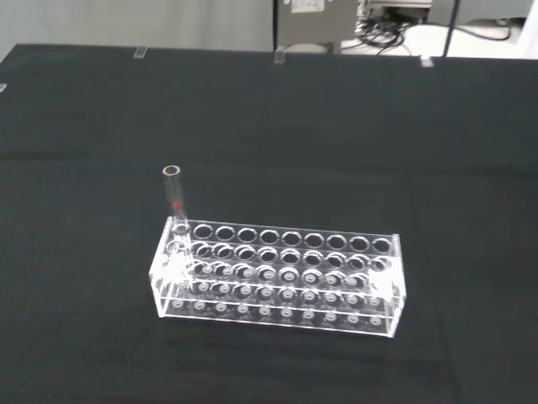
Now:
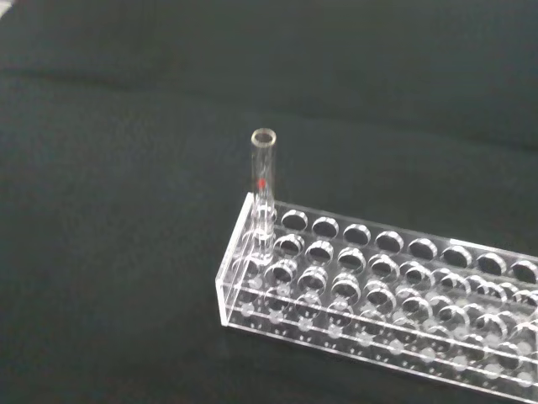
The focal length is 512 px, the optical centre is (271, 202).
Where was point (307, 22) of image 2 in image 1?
[208, 96]
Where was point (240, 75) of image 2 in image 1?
[159, 140]
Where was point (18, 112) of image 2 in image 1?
out of view
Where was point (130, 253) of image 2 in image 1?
[83, 278]
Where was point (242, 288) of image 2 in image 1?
[172, 282]
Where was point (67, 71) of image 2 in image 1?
[17, 152]
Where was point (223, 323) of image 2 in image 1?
[160, 315]
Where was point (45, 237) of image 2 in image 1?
[14, 275]
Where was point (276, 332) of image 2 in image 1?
[202, 314]
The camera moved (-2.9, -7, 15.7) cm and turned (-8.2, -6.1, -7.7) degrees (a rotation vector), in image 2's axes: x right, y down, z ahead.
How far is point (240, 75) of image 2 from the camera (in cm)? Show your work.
In image 1: (159, 140)
Lens distortion: small
Without the rotation = (159, 140) rotated by (8.2, 6.1, 7.7) degrees = (227, 54)
Disparity in y = 54 - 75 = -21 px
Pixels from centre = 54 - 202 = -148 px
Depth = (focal length * move down - pixels from centre * move ahead) / disparity = (512 * (-7) - (-148) * 15.7) / (-21) = (-3584 - (-2323.6)) / (-21) = -1260.4 / (-21) = 60.0 cm
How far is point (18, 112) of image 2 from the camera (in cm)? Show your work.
In image 1: out of view, so can't triangulate
Estimated depth: about 55.6 cm
